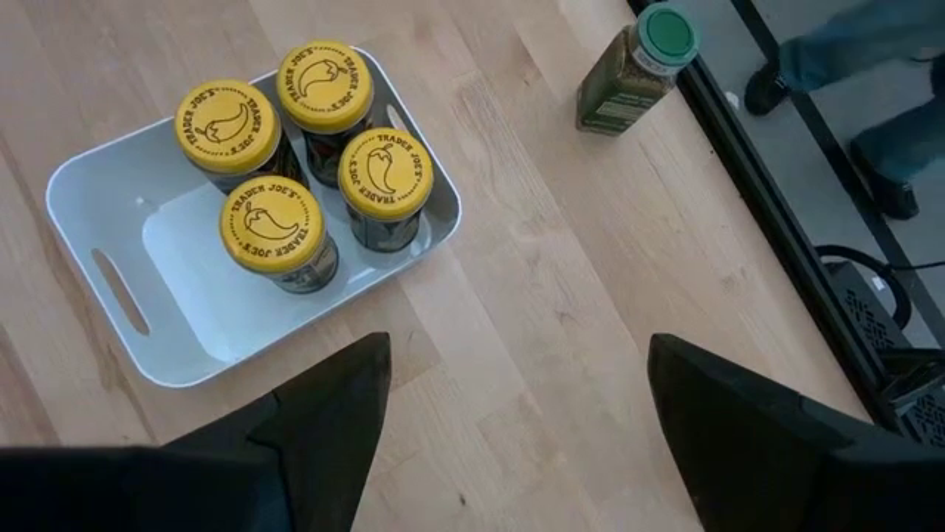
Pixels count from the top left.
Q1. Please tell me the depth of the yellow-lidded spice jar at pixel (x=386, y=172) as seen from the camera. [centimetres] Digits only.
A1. 24.9

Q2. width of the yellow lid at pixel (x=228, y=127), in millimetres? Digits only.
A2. 50

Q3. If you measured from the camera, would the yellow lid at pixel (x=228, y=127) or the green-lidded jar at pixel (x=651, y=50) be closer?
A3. yellow lid

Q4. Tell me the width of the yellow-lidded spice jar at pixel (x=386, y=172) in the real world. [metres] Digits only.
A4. 0.046

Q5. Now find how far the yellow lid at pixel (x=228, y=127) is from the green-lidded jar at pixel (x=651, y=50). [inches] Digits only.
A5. 9.9

